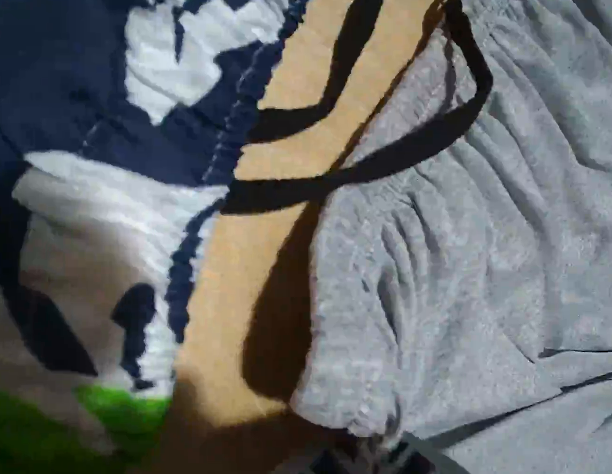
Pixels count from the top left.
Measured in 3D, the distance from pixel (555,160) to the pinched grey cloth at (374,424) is 15 cm.
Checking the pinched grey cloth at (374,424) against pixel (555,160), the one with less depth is the pinched grey cloth at (374,424).
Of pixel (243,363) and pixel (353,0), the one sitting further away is pixel (353,0).
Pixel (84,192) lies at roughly 8 cm from the camera.
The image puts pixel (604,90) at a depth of 22 cm.
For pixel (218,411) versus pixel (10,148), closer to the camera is pixel (10,148).
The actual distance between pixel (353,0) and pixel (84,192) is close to 10 cm.
